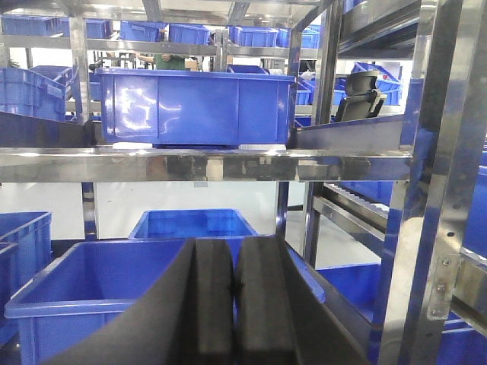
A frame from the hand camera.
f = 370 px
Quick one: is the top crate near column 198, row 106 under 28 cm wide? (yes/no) yes
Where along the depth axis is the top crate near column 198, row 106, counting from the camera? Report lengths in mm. 869 mm
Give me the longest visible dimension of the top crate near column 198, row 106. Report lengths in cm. 42.7 cm
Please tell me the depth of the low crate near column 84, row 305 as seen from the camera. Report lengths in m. 0.535 m
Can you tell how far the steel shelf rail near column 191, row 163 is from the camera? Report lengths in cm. 49.5 cm
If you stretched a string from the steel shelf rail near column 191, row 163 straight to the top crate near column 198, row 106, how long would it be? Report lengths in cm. 39.7 cm
